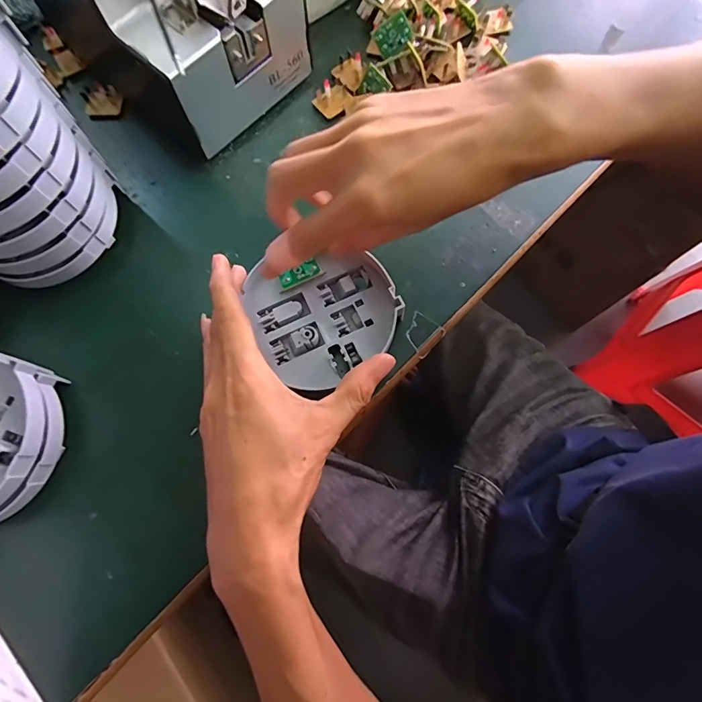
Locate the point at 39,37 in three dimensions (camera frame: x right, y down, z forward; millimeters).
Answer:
(-279, -281, 377)

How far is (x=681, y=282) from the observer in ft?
3.278

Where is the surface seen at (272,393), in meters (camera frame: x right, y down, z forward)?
(-0.042, 0.023, 0.226)

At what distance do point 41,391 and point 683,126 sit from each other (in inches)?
15.02

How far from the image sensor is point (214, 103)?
1.103ft

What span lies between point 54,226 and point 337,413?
216 mm

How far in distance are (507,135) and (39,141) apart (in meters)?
0.262

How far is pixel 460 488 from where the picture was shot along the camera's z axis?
454mm

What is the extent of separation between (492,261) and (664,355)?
710 millimetres

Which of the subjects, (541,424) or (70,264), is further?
(541,424)

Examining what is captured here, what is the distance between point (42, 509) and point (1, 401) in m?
0.093

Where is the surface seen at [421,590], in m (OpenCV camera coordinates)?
(0.069, 0.235, 0.411)

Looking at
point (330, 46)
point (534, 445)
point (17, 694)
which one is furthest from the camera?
point (534, 445)

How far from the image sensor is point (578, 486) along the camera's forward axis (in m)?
0.397

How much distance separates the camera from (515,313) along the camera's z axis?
1112 millimetres

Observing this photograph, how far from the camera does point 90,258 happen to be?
30.1cm

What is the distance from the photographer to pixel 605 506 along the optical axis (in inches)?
12.62

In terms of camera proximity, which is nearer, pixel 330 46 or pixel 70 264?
pixel 70 264

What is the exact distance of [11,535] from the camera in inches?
10.91

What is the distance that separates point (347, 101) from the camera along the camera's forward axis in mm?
351

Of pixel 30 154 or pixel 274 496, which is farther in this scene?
pixel 30 154

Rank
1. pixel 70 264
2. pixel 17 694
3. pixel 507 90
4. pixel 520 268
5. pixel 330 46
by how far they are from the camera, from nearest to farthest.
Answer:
pixel 507 90
pixel 17 694
pixel 70 264
pixel 330 46
pixel 520 268

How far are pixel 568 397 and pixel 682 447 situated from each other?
16.9cm
